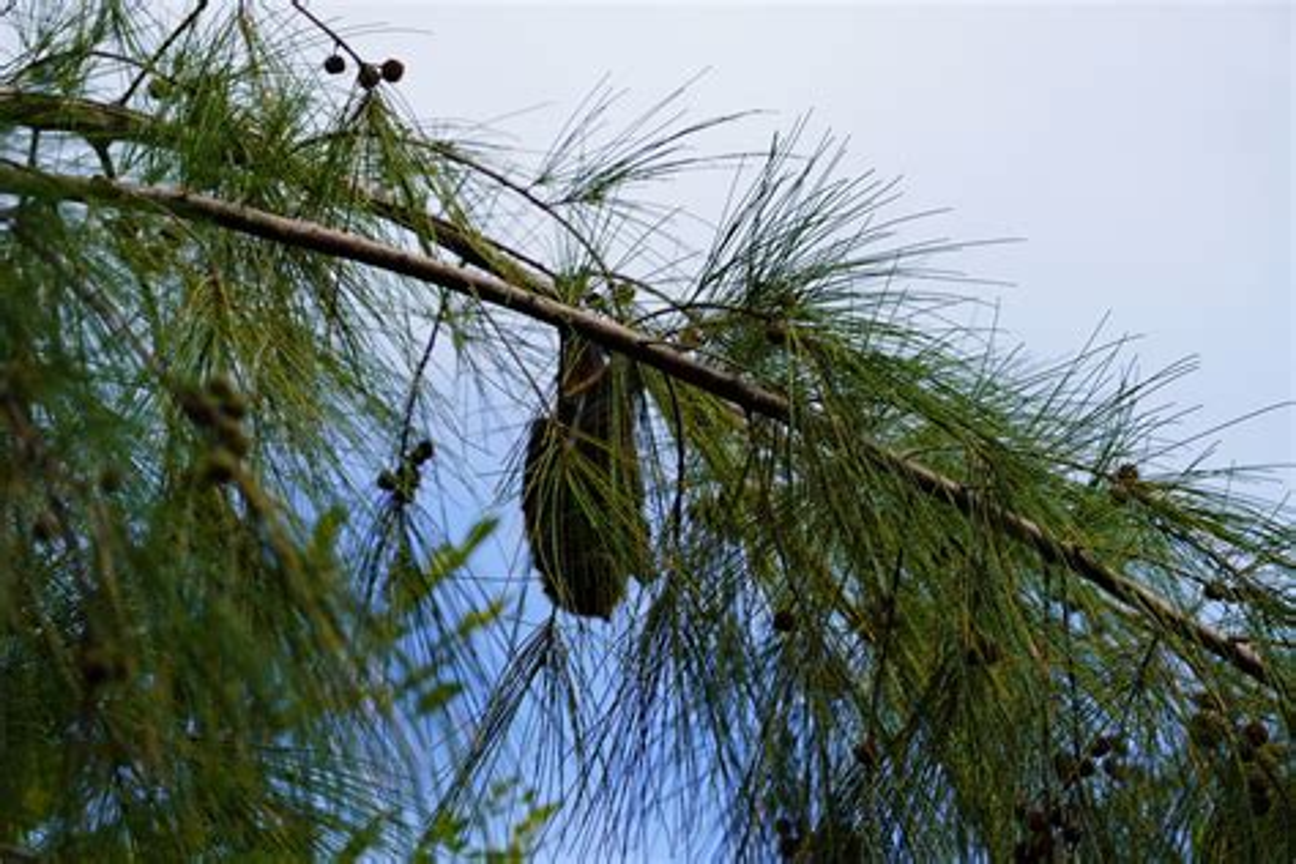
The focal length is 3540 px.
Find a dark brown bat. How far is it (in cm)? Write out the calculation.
Location: (586, 485)
Edges: (586, 343), (586, 616)
Size in pixels = 616 − 343 = 273 px
True size ≈ 17.0 cm
Depth = focal length × true size ÷ size in pixels = 3540 × 17.0 ÷ 273 = 220.4 cm
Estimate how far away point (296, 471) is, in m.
1.95
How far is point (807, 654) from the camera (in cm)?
211.5
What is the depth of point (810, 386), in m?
2.10
